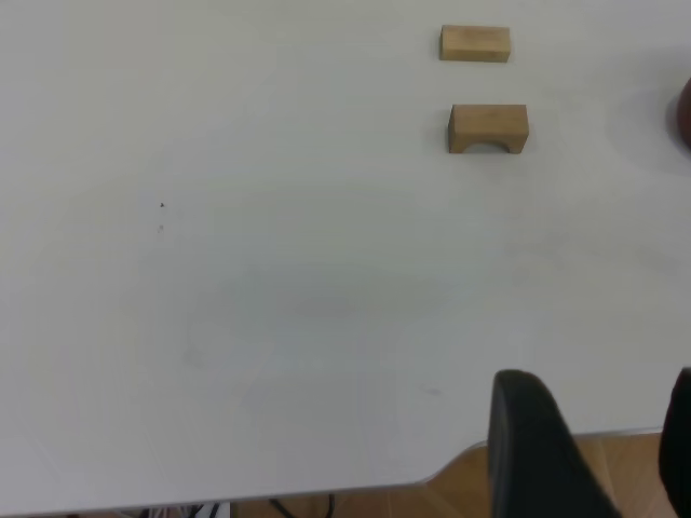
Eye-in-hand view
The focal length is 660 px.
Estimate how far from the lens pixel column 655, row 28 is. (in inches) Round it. 25 inches
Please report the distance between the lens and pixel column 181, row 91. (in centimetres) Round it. 59 centimetres
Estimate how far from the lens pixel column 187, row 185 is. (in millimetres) 551 millimetres
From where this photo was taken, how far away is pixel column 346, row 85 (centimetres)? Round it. 60 centimetres
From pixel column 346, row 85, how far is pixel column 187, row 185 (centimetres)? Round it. 17 centimetres
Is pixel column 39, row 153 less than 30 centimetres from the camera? Nope
